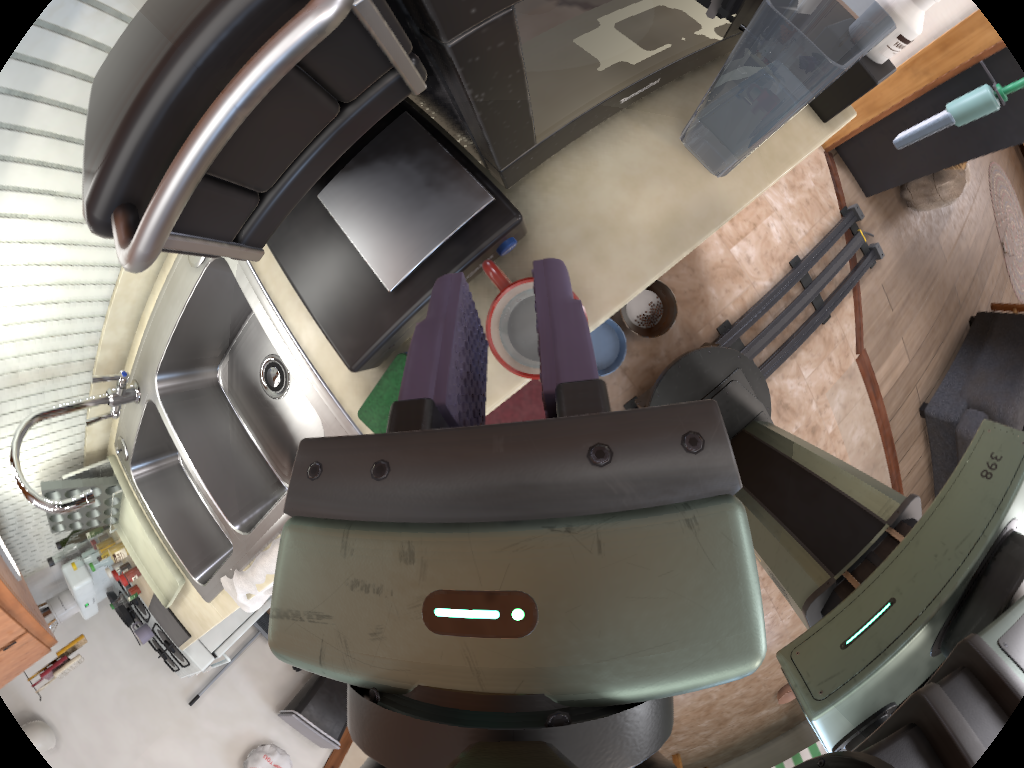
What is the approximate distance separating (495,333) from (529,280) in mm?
55

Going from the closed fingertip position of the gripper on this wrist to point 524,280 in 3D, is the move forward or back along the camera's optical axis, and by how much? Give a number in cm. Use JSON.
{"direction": "forward", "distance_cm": 14.1}

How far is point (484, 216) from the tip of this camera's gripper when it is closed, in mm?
212

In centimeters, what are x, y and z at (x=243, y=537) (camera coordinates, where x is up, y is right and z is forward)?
(-27.6, -48.3, 48.3)

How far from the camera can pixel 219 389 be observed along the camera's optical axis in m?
0.63

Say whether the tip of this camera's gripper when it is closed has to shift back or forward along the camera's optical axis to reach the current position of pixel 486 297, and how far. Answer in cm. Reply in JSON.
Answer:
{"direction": "forward", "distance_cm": 24.3}

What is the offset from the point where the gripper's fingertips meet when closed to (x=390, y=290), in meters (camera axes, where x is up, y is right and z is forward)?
(0.059, -0.111, 0.187)

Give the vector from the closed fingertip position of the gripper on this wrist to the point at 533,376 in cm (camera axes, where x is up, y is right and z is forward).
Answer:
(-2.2, 1.8, 15.2)

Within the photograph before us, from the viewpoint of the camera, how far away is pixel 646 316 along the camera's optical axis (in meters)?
1.17

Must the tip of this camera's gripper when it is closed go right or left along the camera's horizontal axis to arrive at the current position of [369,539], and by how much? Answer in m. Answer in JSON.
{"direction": "left", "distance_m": 0.025}

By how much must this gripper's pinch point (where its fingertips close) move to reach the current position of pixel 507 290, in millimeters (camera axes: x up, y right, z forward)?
(44, -2, 145)

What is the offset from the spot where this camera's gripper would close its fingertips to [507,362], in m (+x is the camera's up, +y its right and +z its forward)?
(-0.011, -0.002, 0.158)

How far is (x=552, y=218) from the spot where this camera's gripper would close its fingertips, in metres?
0.27

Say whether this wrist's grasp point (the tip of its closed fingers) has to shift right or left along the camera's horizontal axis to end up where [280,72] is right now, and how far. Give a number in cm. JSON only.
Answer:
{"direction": "left", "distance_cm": 5.8}

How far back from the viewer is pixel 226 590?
1.717ft

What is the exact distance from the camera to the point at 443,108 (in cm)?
24.5

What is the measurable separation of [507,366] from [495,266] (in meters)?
0.08

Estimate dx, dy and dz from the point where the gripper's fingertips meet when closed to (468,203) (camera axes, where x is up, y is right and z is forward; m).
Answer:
(0.133, -0.037, 0.166)

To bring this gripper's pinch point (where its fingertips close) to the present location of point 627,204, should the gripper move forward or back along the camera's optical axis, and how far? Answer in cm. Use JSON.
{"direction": "forward", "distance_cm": 20.8}
